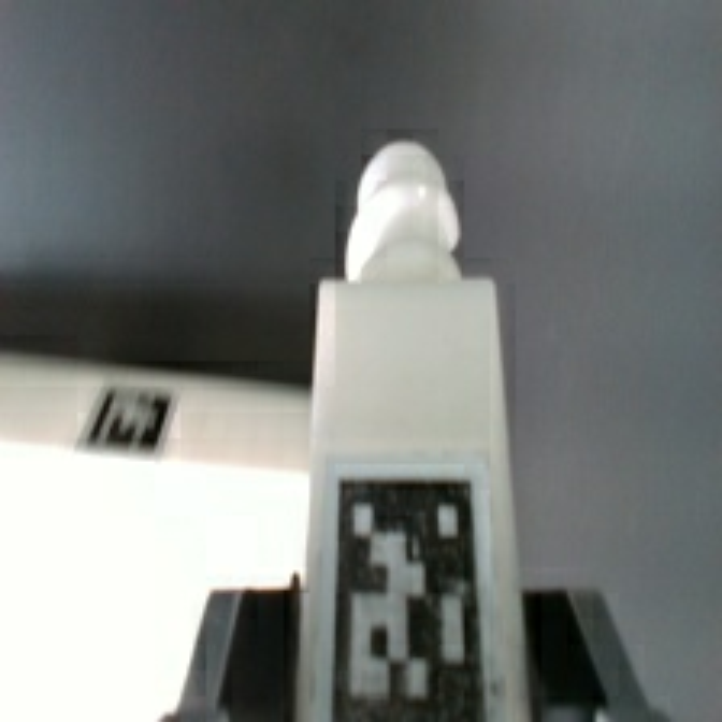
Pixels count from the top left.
The distance from the camera to the point at (549, 572) is 20.5 centimetres.
The distance from the camera to the point at (626, 262) is 17.3 centimetres.
The distance from the camera to the point at (565, 478) is 19.4 centimetres.
The distance from the camera to the point at (175, 201) is 15.5 centimetres.
The distance from the camera to the point at (433, 130) is 15.6 centimetres.
The distance from the camera to the point at (581, 282) is 17.3 centimetres.
Seen from the camera, the point at (636, 201) lies at a depth of 16.7 centimetres.
The Euclidean distance from the point at (433, 130) to the point at (581, 282) measures 6.0 centimetres.
